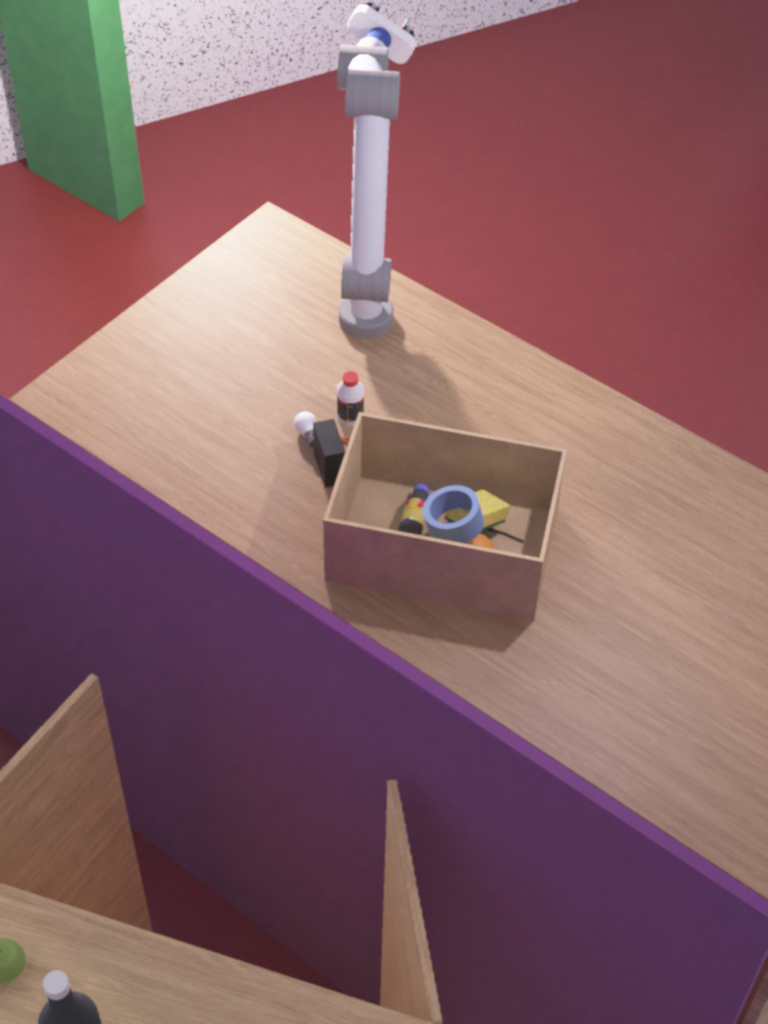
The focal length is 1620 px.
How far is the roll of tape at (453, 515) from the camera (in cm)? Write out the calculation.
Real size ≈ 9.8 cm
Opposite edges: (426, 524), (480, 507)
Size in the image = √((480 - 426)² + (524 - 507)²) = 57 px
Distance from the camera = focal length × real size / size in the image = 1620 × 9.8 / 57 = 278.5 cm
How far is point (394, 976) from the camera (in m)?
2.746
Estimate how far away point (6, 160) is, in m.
4.984
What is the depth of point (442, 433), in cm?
291.7
